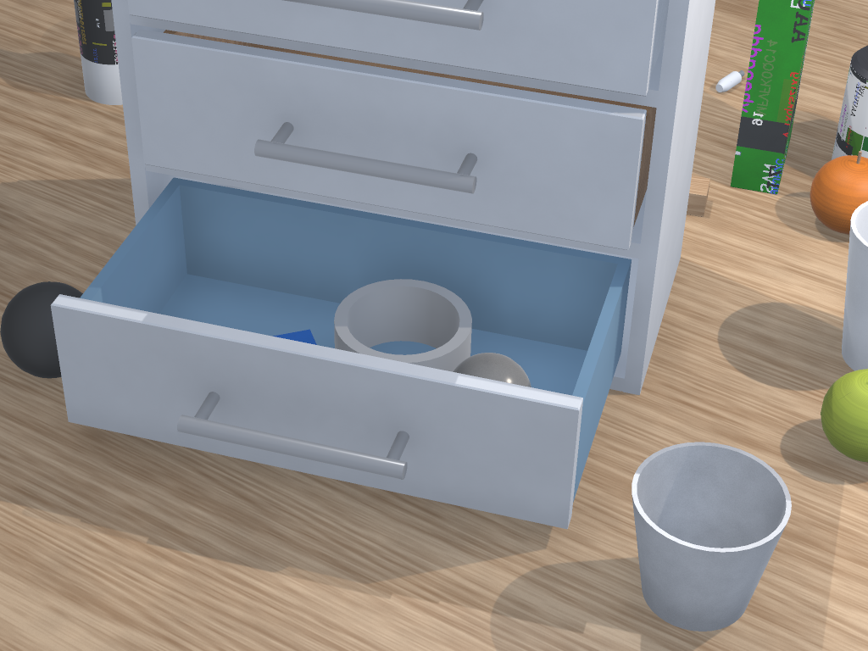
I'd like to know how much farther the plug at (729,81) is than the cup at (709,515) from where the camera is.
Estimated 474 mm.
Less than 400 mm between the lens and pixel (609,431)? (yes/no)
no
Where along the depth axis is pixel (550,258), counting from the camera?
1120 mm from the camera.
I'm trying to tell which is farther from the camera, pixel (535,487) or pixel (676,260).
Farther: pixel (676,260)
